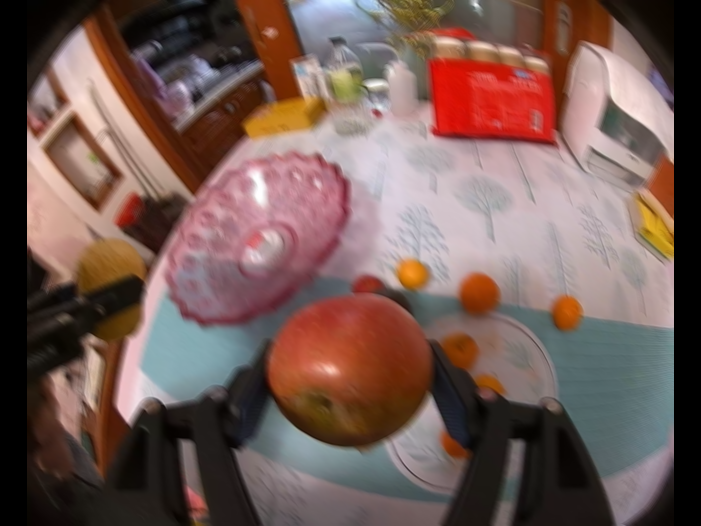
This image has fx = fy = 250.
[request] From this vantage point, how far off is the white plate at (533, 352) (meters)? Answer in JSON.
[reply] {"estimate_m": 0.216}
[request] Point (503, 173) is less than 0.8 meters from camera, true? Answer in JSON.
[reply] {"estimate": true}
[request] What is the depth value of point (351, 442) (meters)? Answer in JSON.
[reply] {"estimate_m": 0.078}
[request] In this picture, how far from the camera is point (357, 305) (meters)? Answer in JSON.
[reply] {"estimate_m": 0.091}
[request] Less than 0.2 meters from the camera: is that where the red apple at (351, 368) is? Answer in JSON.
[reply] {"estimate": true}
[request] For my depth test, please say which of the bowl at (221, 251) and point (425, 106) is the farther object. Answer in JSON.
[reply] {"estimate": "point (425, 106)"}
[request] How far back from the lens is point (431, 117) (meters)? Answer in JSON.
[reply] {"estimate_m": 0.442}
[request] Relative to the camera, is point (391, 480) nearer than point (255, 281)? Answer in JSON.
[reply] {"estimate": true}
